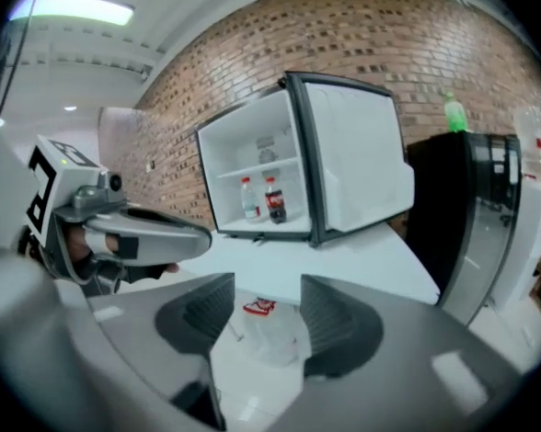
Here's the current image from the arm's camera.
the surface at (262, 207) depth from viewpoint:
698 mm.
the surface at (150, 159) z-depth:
1303 mm.
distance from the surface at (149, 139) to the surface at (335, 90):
1987 mm.
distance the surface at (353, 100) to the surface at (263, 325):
851 mm.
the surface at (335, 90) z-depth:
280 mm.
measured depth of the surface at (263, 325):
489 mm.
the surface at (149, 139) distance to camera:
1212 mm.
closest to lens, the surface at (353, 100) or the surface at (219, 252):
The surface at (353, 100).
